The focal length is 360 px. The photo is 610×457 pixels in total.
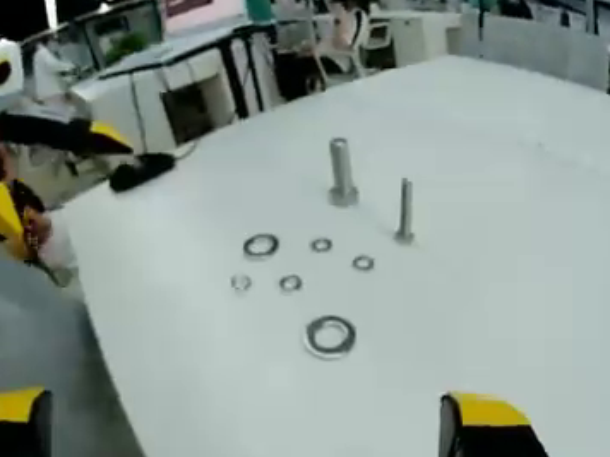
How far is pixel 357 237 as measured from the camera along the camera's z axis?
13.10 inches

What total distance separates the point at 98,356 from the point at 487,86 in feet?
2.898

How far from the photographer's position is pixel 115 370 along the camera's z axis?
23.0 centimetres

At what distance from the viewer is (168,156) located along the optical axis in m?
0.525

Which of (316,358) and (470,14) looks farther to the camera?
(470,14)

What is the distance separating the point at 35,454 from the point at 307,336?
20.1 centimetres

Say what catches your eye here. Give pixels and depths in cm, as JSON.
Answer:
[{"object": "thinner small bolt", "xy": [408, 207], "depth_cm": 29.9}, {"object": "large bolt", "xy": [343, 170], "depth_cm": 35.9}]

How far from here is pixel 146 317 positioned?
274mm

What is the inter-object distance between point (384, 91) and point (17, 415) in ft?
2.557

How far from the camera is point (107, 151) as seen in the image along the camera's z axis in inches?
11.65

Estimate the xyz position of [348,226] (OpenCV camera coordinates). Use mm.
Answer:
(42, -2, 348)

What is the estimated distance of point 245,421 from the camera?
194 millimetres

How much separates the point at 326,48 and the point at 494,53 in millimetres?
1417

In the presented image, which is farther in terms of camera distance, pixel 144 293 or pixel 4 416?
pixel 144 293

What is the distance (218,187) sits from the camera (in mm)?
451

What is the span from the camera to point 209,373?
0.225 metres

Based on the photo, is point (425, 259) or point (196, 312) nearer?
point (196, 312)

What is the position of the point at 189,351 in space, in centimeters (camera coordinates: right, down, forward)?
(-8.1, 8.9, 24.2)
